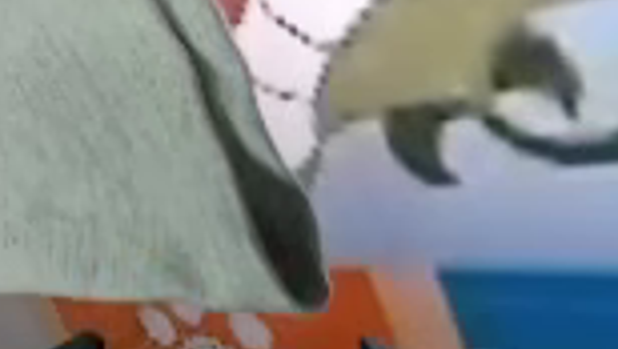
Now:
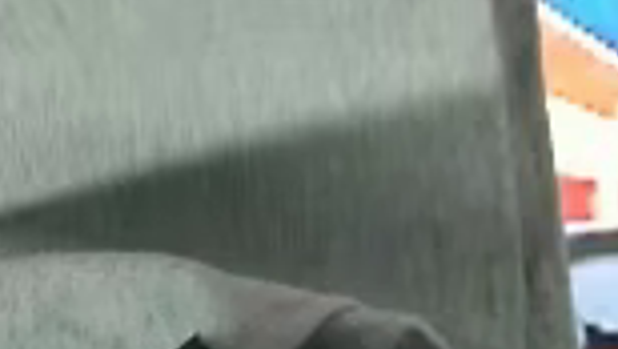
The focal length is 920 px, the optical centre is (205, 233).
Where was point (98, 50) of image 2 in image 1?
out of view
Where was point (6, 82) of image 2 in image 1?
out of view
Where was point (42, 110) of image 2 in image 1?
out of view
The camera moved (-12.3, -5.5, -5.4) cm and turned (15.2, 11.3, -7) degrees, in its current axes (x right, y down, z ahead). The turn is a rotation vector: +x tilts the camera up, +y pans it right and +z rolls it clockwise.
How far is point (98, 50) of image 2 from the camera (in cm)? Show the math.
Match in image 1: out of view, so can't triangulate
Depth by eye ≈ 22.9 cm
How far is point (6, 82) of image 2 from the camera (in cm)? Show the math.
Match in image 1: out of view, so can't triangulate
Depth by eye ≈ 24.0 cm
